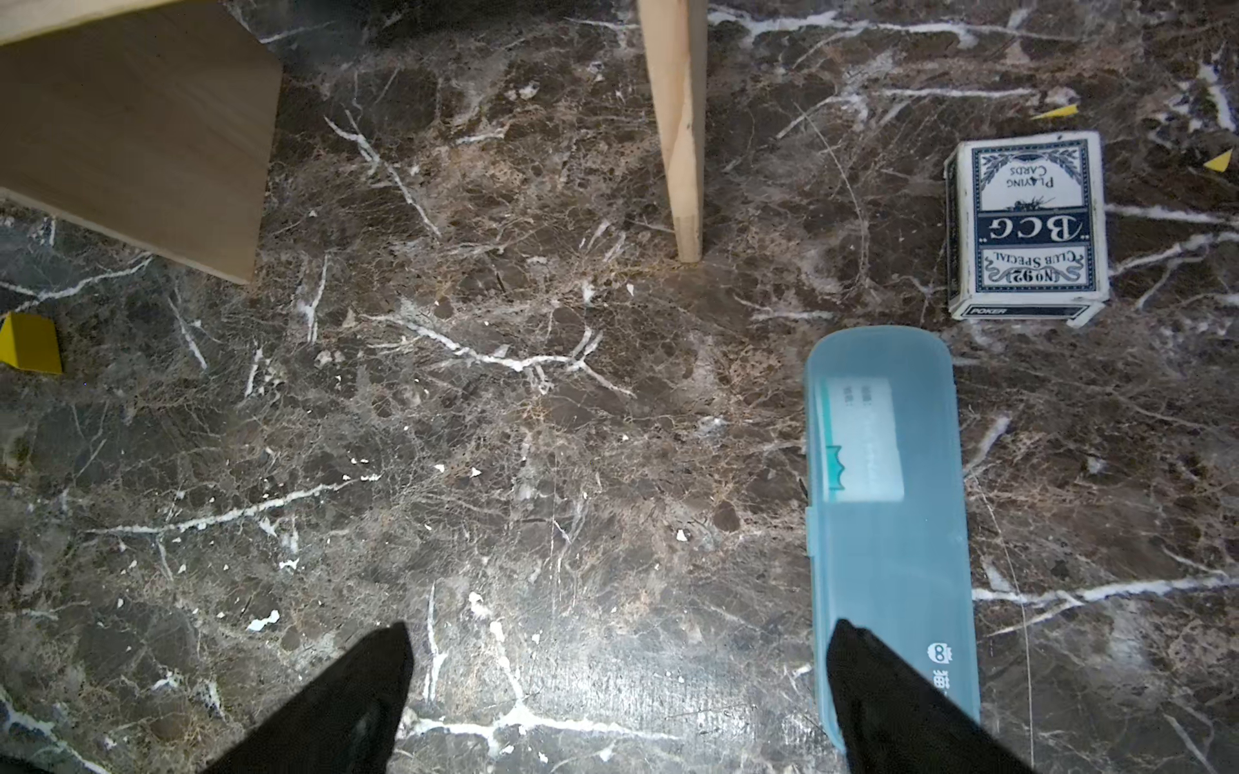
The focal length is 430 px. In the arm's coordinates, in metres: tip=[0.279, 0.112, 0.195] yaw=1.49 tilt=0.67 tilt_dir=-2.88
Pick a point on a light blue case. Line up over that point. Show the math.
Light blue case: at (883, 511)
Spot straight below the gripper: (691, 536)
Offset right in the image ≈ 0.104 m
Offset up in the image ≈ 0.018 m
Image right, in the arm's axes = (cos(yaw), sin(yaw)) = (cos(1.49), sin(1.49)) = (0.081, 0.997)
Image up, in the arm's axes = (-sin(yaw), cos(yaw)) = (-0.997, 0.081)
Move = offset right × image right + offset up × image up = 0.104 × (0.081, 0.997) + 0.018 × (-0.997, 0.081) = (-0.010, 0.105) m
Target = tip + move = (0.279, 0.112) + (-0.010, 0.105) = (0.269, 0.217) m
Length of the move = √((-0.010)² + 0.105²) = 0.105 m
Lined up already (within 0.02 m)? 0.105 ≥ 0.02, so no
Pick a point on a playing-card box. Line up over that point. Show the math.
Playing-card box: at (1027, 228)
Spot straight below the gripper: (691, 536)
Offset right in the image ≈ 0.186 m
Offset up in the image ≈ 0.162 m
Image right, in the arm's axes = (cos(yaw), sin(yaw)) = (cos(1.49), sin(1.49)) = (0.081, 0.997)
Image up, in the arm's axes = (-sin(yaw), cos(yaw)) = (-0.997, 0.081)
Move = offset right × image right + offset up × image up = 0.186 × (0.081, 0.997) + 0.162 × (-0.997, 0.081) = (-0.146, 0.199) m
Target = tip + move = (0.279, 0.112) + (-0.146, 0.199) = (0.133, 0.311) m
Length of the move = √((-0.146)² + 0.199²) = 0.247 m
Lined up already (within 0.02 m)? 0.247 ≥ 0.02, so no
